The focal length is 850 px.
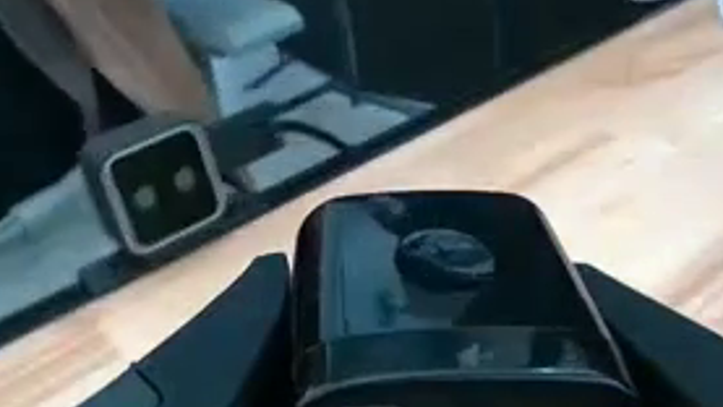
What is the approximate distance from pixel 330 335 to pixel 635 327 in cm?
3.1

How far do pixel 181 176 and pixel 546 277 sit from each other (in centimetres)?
27.5

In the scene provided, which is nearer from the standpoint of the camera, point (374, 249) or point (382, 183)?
point (374, 249)

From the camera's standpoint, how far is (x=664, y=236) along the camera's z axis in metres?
0.31

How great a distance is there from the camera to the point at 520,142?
0.39 meters

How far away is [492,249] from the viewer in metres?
0.09

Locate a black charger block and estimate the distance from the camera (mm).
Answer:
(437, 376), 71 mm

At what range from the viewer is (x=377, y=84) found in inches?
98.26

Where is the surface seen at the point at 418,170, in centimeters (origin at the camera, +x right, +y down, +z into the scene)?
(2.6, -1.5, 38.4)

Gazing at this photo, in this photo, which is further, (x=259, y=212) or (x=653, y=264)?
(x=259, y=212)

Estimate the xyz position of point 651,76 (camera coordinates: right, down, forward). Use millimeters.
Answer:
(147, -64, 426)

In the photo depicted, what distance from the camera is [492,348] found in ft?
0.24

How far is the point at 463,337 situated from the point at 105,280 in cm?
29.3

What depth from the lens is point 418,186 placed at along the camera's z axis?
1.219 ft

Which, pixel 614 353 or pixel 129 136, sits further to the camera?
pixel 129 136

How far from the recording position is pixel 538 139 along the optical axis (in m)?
0.39

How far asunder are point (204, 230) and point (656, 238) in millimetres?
179

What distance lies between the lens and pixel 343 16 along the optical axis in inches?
97.54
